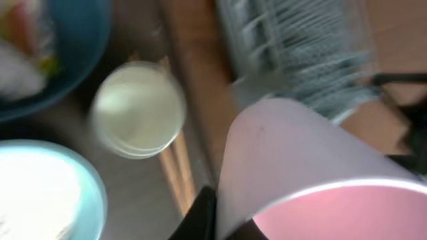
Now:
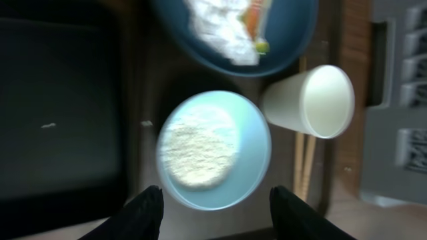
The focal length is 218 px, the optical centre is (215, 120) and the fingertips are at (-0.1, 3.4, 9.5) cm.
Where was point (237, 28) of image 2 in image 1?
out of view
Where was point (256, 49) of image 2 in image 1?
[40, 68]
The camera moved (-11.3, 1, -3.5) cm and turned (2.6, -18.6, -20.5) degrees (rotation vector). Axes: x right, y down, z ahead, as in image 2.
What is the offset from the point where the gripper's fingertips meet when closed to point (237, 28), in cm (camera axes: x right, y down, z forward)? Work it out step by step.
Match in image 1: out of view, so can't triangulate
Depth by eye ≈ 23.9 cm
Right of the camera = (x − centre x) × depth / focal length = (237 − 215) × 23.9 / 218 = 2.4 cm
Down from the camera = (y − centre y) × depth / focal length = (28 − 120) × 23.9 / 218 = -10.1 cm
Offset = (right, down, depth) − fingertips = (2.4, -10.1, 23.9) − (-0.1, 3.4, 9.5) = (2.5, -13.5, 14.4) cm
Between the fingers? no
